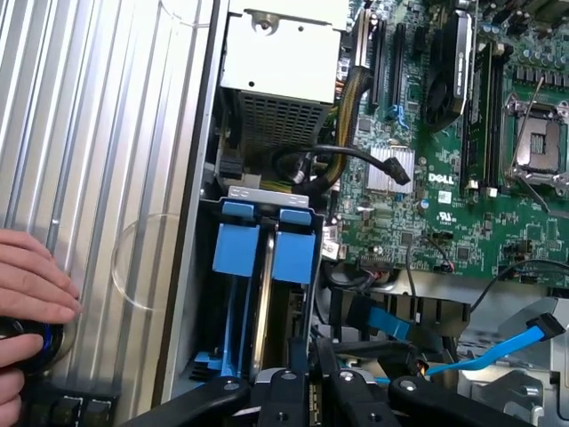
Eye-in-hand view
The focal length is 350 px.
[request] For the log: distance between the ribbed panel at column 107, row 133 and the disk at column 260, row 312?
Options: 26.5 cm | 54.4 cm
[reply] 26.5 cm
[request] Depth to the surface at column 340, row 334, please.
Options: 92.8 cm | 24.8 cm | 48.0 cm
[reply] 24.8 cm
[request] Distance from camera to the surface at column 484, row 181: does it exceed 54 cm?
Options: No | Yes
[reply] No
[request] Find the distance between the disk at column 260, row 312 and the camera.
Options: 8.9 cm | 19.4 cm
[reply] 19.4 cm
